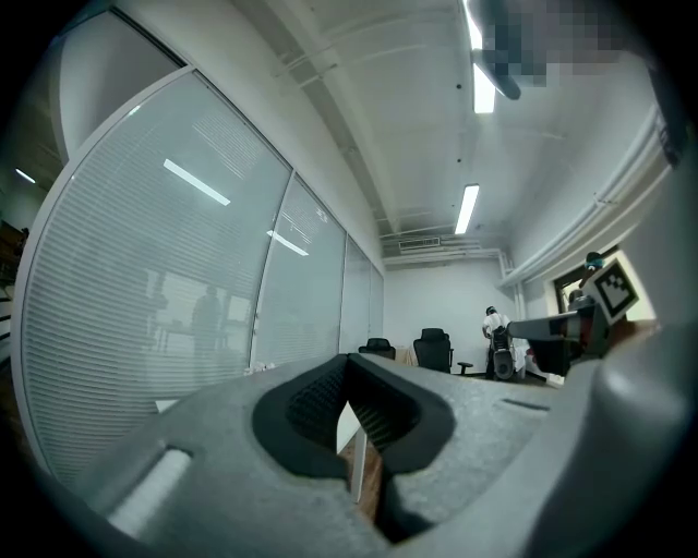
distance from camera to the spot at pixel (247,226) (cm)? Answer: Somewhere near 86.3 centimeters.
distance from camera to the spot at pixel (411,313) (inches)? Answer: Around 142.9 inches.
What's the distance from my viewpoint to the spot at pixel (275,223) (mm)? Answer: Approximately 1063 millimeters.
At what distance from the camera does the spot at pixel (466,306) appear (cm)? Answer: It's roughly 321.9 centimeters from the lens.
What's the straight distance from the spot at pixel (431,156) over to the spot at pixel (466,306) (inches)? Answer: Just about 122.6 inches.
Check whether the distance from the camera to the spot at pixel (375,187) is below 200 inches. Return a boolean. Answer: True
